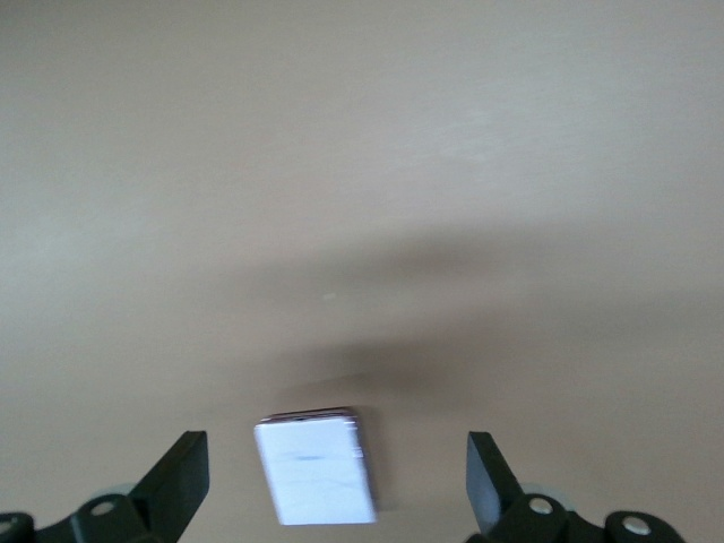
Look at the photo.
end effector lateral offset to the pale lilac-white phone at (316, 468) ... left: 25 millimetres
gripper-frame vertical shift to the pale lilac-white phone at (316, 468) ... down: 89 millimetres
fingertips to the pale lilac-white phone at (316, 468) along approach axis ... 142 millimetres
